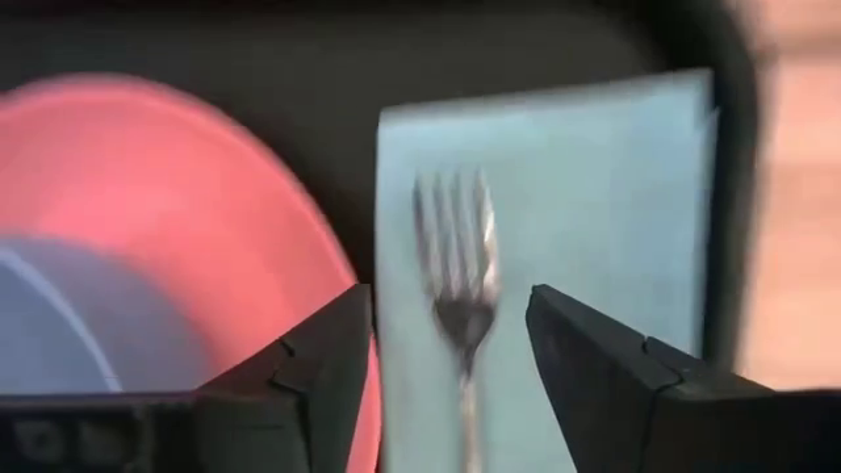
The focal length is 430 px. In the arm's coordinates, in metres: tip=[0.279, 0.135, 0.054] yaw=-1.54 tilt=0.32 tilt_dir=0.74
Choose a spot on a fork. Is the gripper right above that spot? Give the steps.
Fork: at (459, 296)
Going straight down, the gripper lands at: (477, 266)
Gap right in the image ≈ -0.007 m
Gap up in the image ≈ -0.013 m
Image right, in the arm's axes = (cos(yaw), sin(yaw)) = (cos(-1.54), sin(-1.54)) = (0.031, -1.000)
Image up, in the arm's axes = (-sin(yaw), cos(yaw)) = (1.000, 0.031)
Move = gap right · image right + gap up · image up = -0.007 · (0.031, -1.000) + (-0.013) · (1.000, 0.031) = (-0.013, 0.007) m
Goal = tip + move = (0.279, 0.135) + (-0.013, 0.007) = (0.266, 0.142) m
Distance to move = √((-0.013)² + 0.007²) = 0.015 m
Lined up (within 0.02 m)? 0.015 < 0.02, so yes
